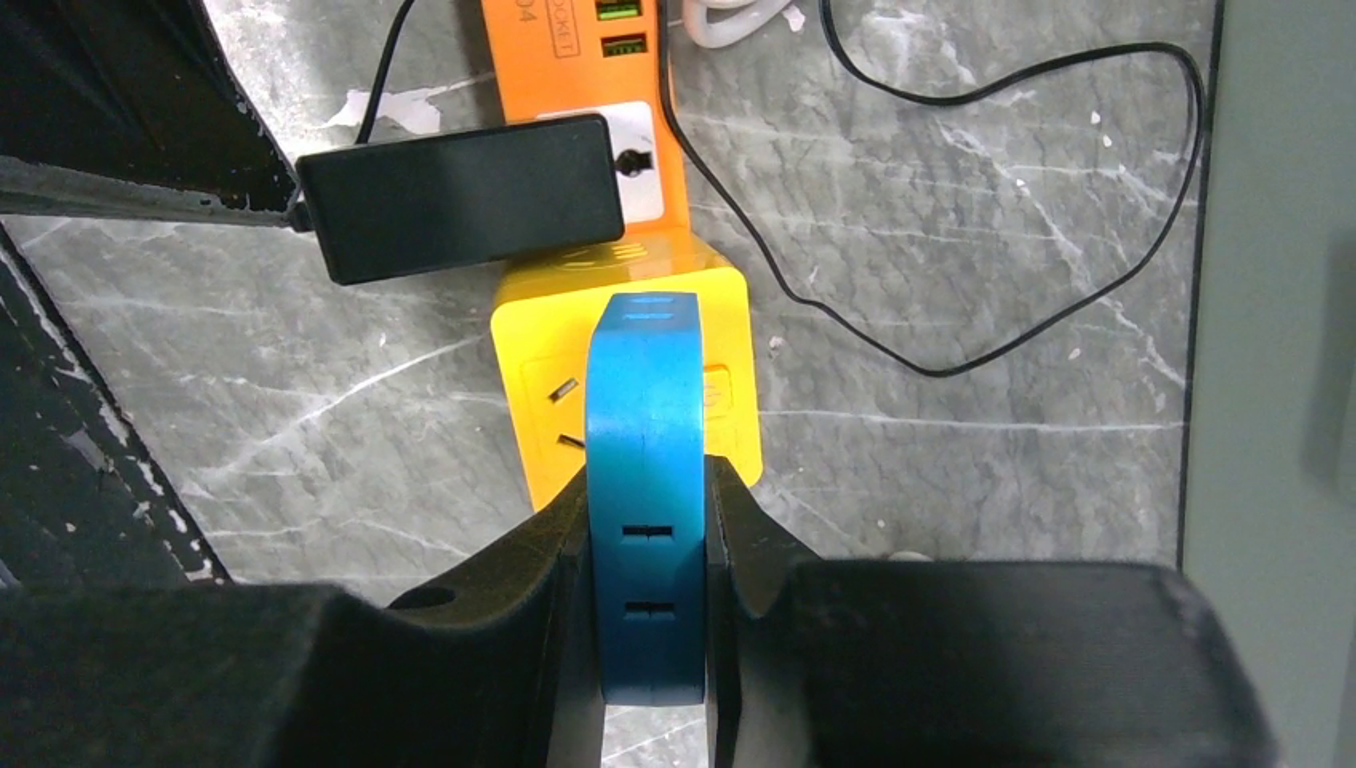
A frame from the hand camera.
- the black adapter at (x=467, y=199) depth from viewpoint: 15.9 cm.
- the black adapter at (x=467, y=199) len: 7.0 cm.
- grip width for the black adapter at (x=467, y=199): 2.9 cm.
